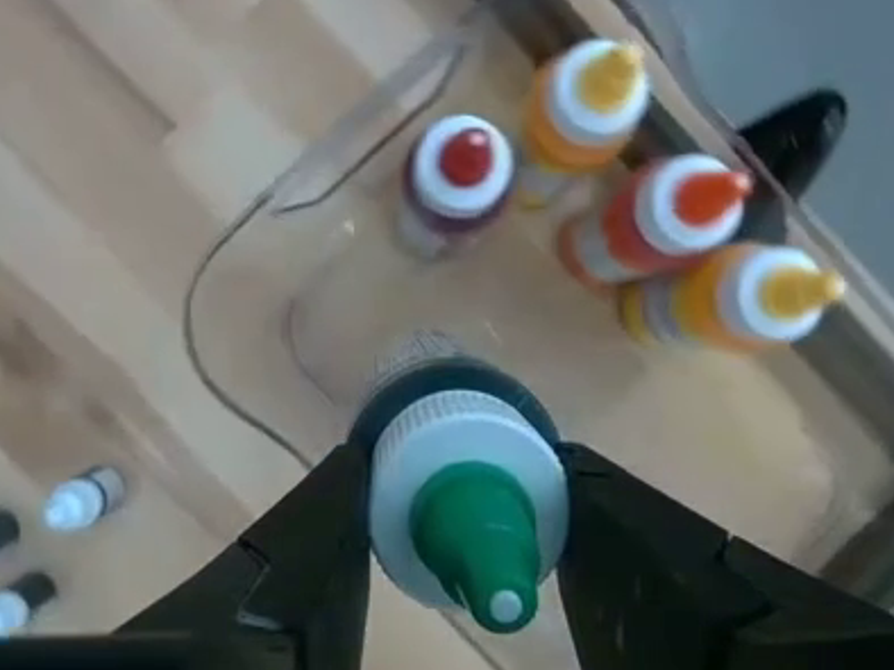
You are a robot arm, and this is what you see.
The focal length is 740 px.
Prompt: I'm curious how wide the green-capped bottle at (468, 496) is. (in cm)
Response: Just about 3.3 cm.

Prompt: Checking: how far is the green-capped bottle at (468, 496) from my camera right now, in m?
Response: Its depth is about 0.086 m.

